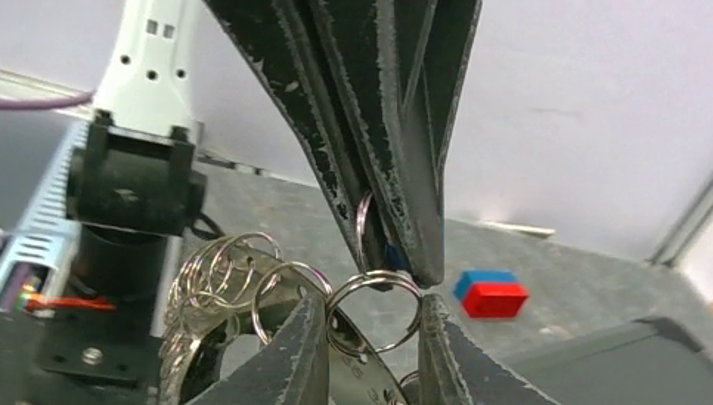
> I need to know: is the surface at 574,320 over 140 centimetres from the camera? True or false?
False.
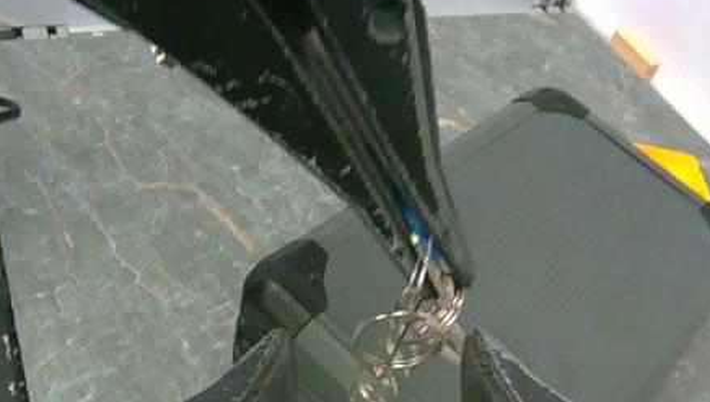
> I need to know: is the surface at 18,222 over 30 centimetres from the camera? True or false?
True.
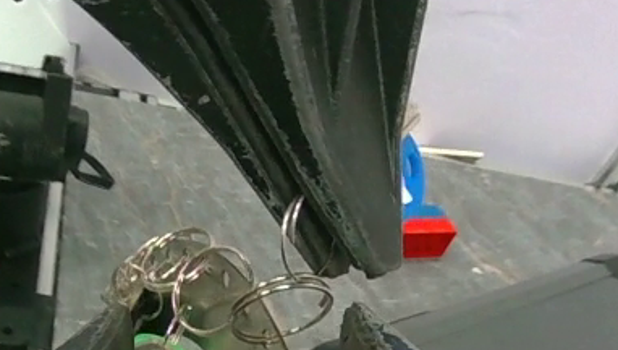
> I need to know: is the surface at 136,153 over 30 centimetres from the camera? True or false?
True.
